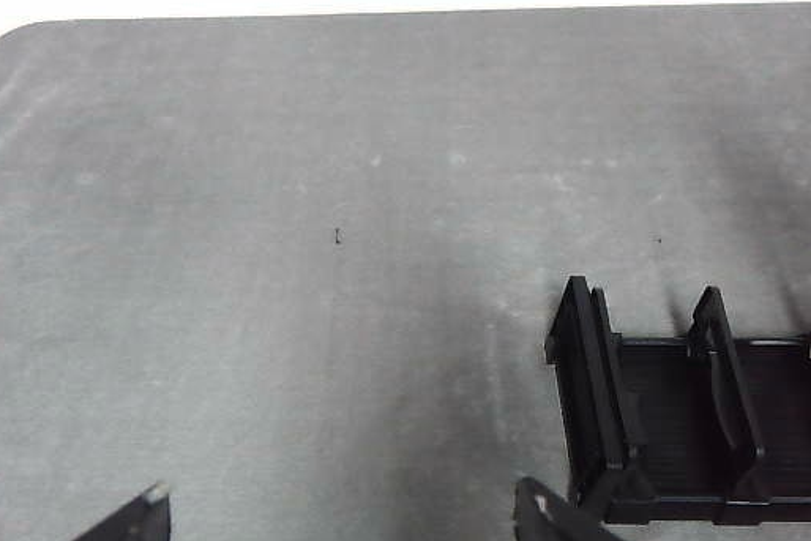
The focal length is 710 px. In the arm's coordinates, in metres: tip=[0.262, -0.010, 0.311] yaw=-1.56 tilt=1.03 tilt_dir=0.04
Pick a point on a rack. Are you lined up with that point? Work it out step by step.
Rack: pixel (688, 428)
Going straight down, the gripper lands: below the picture
Error right in the picture ≈ 0.193 m
Error up in the picture ≈ 0.170 m
Picture right, in the arm's axes = (cos(yaw), sin(yaw)) = (cos(-1.56), sin(-1.56)) = (0.011, -1.000)
Picture up, in the arm's axes = (-sin(yaw), cos(yaw)) = (1.000, 0.011)
Move = error right · picture right + error up · picture up = 0.193 · (0.011, -1.000) + 0.170 · (1.000, 0.011) = (0.172, -0.191) m
Goal = tip + move = (0.262, -0.010) + (0.172, -0.191) = (0.434, -0.201) m
Length of the move = √(0.172² + (-0.191)²) = 0.257 m
Lined up (within 0.02 m)? 0.257 ≥ 0.02, so no
